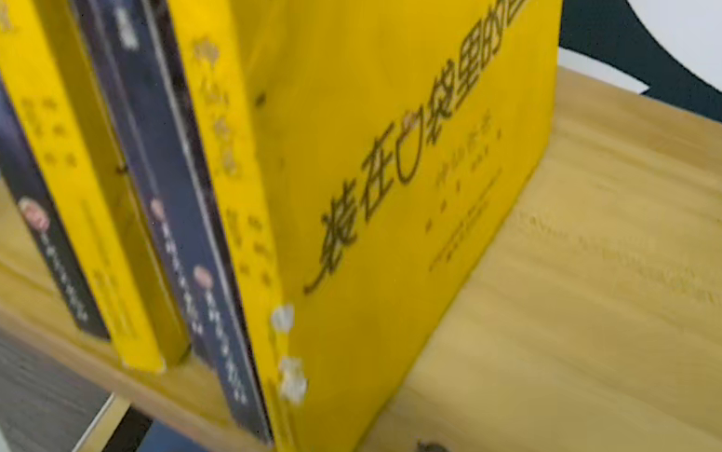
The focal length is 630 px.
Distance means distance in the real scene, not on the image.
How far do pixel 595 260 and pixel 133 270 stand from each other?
0.143m

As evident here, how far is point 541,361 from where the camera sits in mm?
183

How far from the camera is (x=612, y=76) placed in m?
0.367

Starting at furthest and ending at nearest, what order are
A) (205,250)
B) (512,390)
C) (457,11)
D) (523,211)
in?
(523,211) > (512,390) > (457,11) > (205,250)

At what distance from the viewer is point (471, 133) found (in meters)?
0.166

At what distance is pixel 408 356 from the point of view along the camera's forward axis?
6.70 inches

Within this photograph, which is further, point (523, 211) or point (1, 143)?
point (523, 211)

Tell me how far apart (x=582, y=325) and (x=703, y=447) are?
0.123 ft

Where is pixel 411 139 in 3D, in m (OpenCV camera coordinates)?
(0.010, -0.018, 0.137)

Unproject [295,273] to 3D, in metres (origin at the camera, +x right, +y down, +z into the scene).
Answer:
(-0.012, 0.007, 0.112)

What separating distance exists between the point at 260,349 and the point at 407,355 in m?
0.055

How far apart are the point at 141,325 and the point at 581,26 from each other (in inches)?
11.82

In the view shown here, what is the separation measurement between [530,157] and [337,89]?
5.02 inches

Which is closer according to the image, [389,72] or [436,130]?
[389,72]

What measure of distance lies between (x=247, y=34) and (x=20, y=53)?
1.83 inches

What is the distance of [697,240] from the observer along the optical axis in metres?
0.223

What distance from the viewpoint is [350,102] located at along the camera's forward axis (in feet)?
0.367

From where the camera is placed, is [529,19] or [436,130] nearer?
[436,130]

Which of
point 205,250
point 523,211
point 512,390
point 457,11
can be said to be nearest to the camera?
point 205,250

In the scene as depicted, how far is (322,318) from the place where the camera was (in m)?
0.125

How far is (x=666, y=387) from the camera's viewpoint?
186 millimetres

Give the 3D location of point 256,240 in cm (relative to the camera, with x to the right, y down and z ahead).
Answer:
(-1.8, 0.2, 10.5)

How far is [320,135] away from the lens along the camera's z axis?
106 millimetres
